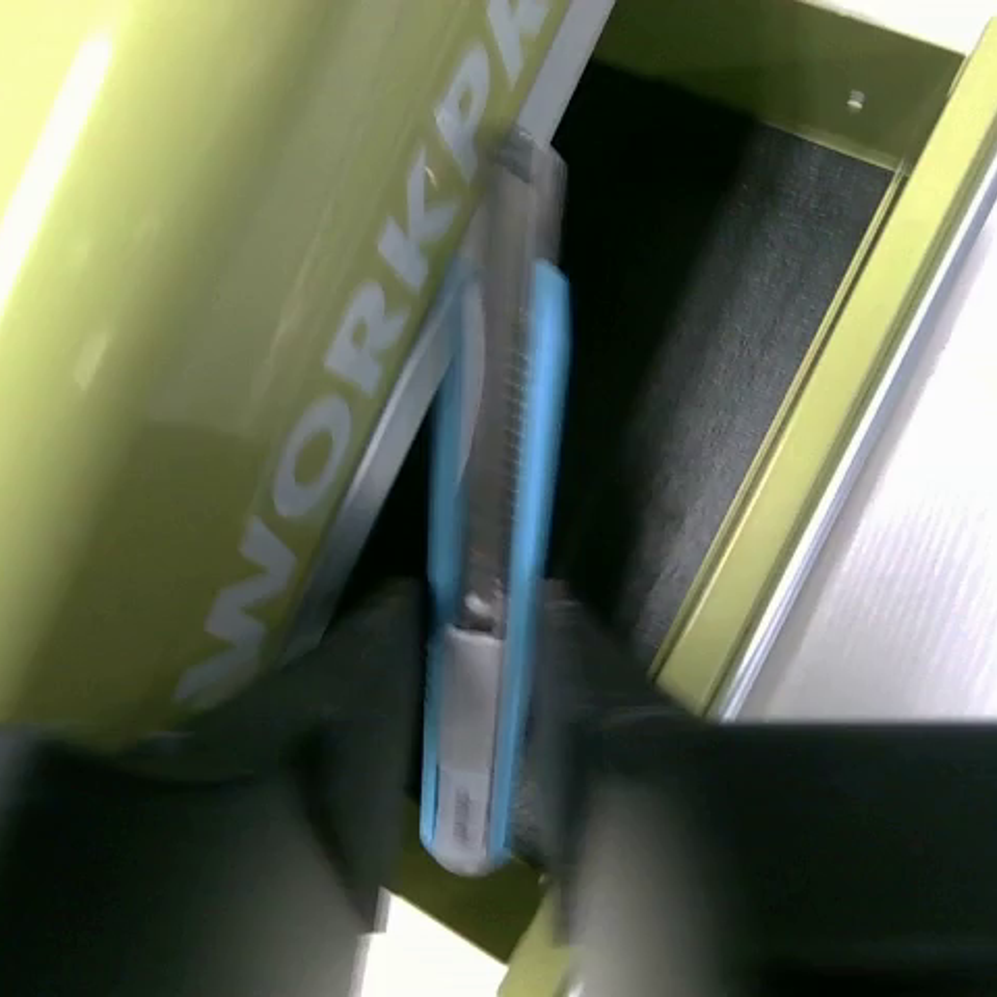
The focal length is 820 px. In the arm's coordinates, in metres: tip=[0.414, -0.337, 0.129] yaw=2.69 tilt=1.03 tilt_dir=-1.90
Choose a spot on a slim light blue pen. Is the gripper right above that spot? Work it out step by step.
Slim light blue pen: at (489, 541)
Spot straight below the gripper: (474, 598)
Offset right in the picture ≈ 0.007 m
Offset up in the picture ≈ 0.009 m
Picture right, in the arm's axes = (cos(yaw), sin(yaw)) = (cos(2.69), sin(2.69)) = (-0.900, 0.436)
Picture up, in the arm's axes = (-sin(yaw), cos(yaw)) = (-0.436, -0.900)
Move = offset right × picture right + offset up × picture up = 0.007 × (-0.900, 0.436) + 0.009 × (-0.436, -0.900) = (-0.010, -0.005) m
Goal = tip + move = (0.414, -0.337) + (-0.010, -0.005) = (0.404, -0.342) m
Length of the move = √((-0.010)² + (-0.005)²) = 0.011 m
Lined up (within 0.02 m)? 0.011 < 0.02, so yes
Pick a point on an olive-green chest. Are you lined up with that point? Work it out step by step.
Olive-green chest: at (104, 312)
Spot straight below the gripper: (474, 598)
Offset right in the picture ≈ -0.013 m
Offset up in the picture ≈ 0.024 m
Picture right, in the arm's axes = (cos(yaw), sin(yaw)) = (cos(2.69), sin(2.69)) = (-0.900, 0.436)
Picture up, in the arm's axes = (-sin(yaw), cos(yaw)) = (-0.436, -0.900)
Move = offset right × picture right + offset up × picture up = -0.013 × (-0.900, 0.436) + 0.024 × (-0.436, -0.900) = (0.001, -0.027) m
Goal = tip + move = (0.414, -0.337) + (0.001, -0.027) = (0.415, -0.364) m
Length of the move = √(0.001² + (-0.027)²) = 0.027 m
Lined up (within 0.02 m)? 0.027 ≥ 0.02, so no
